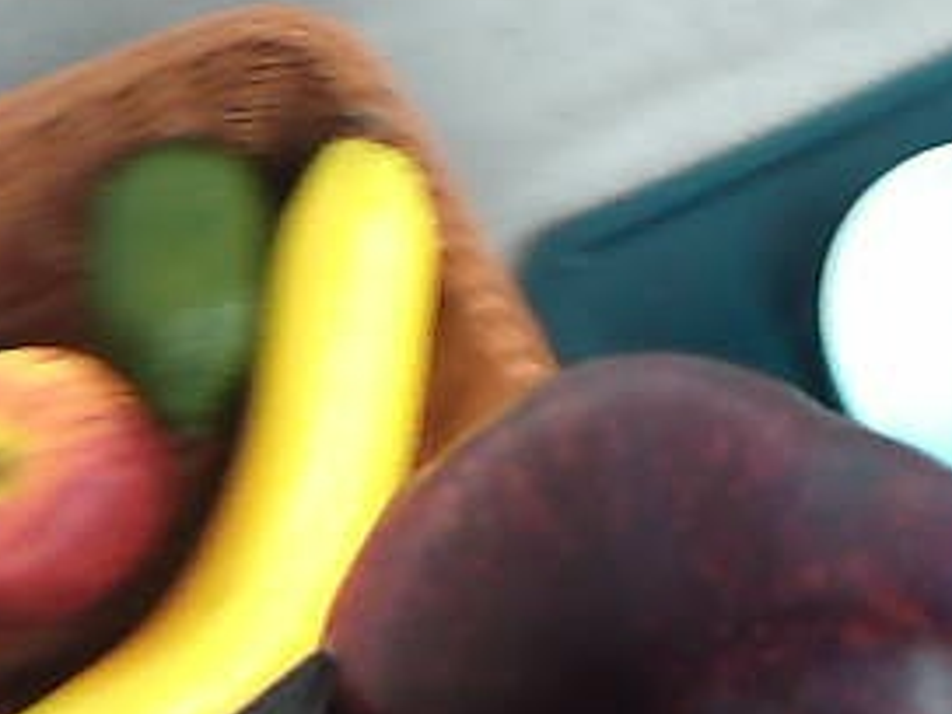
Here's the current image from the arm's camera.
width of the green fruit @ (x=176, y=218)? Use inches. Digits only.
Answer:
1.7
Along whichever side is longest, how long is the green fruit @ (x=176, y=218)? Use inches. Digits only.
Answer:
2.9
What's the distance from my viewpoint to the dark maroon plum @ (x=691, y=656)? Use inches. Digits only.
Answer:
4.1
